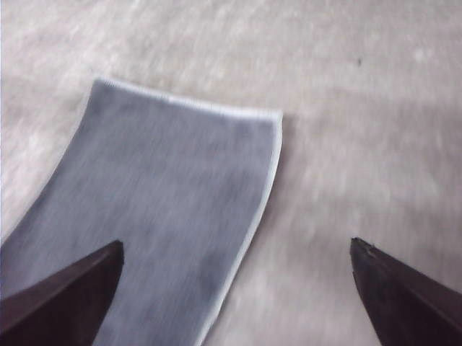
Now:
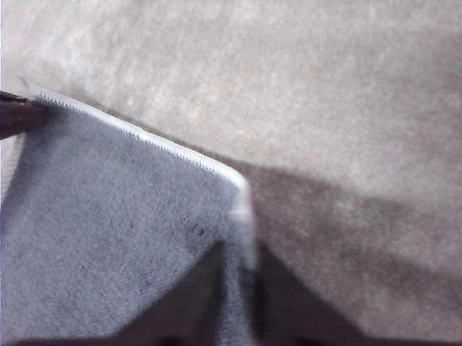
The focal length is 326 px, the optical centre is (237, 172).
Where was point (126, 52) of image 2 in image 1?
[157, 53]
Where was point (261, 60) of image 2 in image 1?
[250, 53]
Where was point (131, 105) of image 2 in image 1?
[162, 83]
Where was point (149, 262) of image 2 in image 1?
[182, 170]
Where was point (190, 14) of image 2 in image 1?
[203, 28]
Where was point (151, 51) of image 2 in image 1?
[175, 51]
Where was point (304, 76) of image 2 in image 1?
[275, 59]
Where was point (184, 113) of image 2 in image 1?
[201, 85]
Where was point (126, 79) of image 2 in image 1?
[158, 68]
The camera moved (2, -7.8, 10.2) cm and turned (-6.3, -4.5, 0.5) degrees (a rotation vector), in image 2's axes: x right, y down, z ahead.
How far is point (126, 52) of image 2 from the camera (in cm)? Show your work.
Same point in image 1: (157, 53)
Lens distortion: small
Corrected for the turn = (157, 53) rotated by (6.3, 4.5, -0.5) degrees = (179, 14)
Shift in x = 179 − 126 = 53 px
Pixels from centre = 179 − 237 = -58 px
Depth = (focal length × move right − pixels from centre × move ahead) / shift = (326 × 2 − (-58) × 10.2) / 53 = (652 − (-591.6)) / 53 = 1243.6 / 53 = 23.5 cm
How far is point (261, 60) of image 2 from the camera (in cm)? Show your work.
Same point in image 1: (250, 53)
Lens distortion: small
Corrected for the turn = (250, 53) rotated by (6.3, 4.5, -0.5) degrees = (276, 9)
Shift in y = 9 − 60 = -51 px
Pixels from centre = 9 − 172 = -163 px
Depth = (focal length × move down − pixels from centre × move ahead) / shift = (326 × (-7.8) − (-163) × 10.2) / (-51) = (-2542.8 − (-1662.6)) / (-51) = -880.2 / (-51) = 17.3 cm
